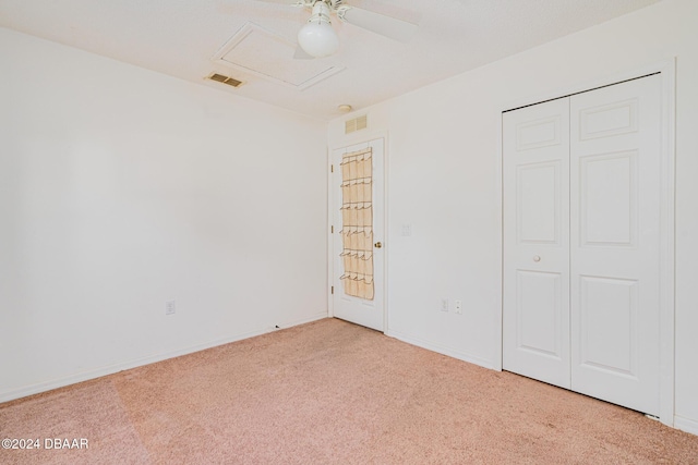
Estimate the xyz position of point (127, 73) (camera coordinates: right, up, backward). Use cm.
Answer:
(-179, 129, -262)

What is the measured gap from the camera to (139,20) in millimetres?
2066

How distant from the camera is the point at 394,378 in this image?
2.48 m

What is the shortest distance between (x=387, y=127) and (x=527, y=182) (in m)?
1.51

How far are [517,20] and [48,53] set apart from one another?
10.5 ft

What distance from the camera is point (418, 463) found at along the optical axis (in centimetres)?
159

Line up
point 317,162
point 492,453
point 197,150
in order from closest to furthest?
point 492,453, point 197,150, point 317,162

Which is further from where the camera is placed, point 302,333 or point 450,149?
point 302,333

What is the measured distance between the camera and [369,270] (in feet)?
11.9

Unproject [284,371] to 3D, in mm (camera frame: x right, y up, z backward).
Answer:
(-519, -1117, -2598)

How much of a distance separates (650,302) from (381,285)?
7.02ft

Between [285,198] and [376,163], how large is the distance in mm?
1101

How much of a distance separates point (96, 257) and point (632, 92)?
12.7 feet

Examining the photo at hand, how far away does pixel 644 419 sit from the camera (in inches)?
75.5

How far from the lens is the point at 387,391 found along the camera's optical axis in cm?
228

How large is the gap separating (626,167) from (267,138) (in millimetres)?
3070

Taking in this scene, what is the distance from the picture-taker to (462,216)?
110 inches

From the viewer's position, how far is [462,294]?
2.82m

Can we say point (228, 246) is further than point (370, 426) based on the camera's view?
Yes

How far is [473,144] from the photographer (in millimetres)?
2723

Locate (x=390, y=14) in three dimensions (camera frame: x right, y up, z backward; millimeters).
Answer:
(261, 1354, -2016)

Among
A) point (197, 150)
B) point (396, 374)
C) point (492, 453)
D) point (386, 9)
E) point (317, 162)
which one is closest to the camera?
point (492, 453)

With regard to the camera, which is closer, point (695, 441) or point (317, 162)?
point (695, 441)
